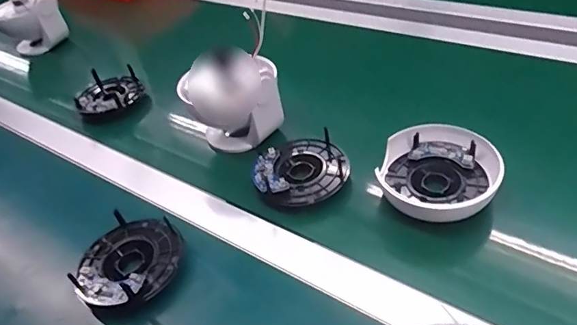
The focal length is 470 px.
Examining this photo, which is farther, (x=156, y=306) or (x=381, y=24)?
(x=381, y=24)

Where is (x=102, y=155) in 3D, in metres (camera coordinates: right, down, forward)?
(-0.274, -0.010, 0.700)

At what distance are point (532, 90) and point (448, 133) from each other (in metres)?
0.701

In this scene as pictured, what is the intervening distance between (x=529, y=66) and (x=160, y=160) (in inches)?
32.34

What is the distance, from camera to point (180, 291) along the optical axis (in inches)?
16.86

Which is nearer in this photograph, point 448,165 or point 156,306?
point 156,306

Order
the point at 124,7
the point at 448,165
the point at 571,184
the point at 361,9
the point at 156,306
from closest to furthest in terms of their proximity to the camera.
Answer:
1. the point at 156,306
2. the point at 448,165
3. the point at 361,9
4. the point at 124,7
5. the point at 571,184

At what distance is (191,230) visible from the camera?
1.562 ft

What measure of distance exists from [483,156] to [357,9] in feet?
1.500

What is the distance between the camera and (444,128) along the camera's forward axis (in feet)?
1.579

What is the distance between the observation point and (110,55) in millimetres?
929

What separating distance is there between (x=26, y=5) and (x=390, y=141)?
2.281 ft

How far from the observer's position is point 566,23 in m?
0.706

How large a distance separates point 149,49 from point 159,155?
0.361 meters

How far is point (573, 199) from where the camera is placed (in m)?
1.096

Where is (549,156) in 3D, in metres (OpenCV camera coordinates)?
(0.619, -0.014, 1.090)

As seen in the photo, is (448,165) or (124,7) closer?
(448,165)

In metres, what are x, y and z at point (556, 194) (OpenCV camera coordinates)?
(0.643, 0.077, 1.105)

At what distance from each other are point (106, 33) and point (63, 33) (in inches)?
3.27

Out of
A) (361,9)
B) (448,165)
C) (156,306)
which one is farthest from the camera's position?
(361,9)

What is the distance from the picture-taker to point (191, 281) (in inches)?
17.04

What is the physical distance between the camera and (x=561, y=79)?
1.021 m

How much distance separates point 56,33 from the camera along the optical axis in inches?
34.03
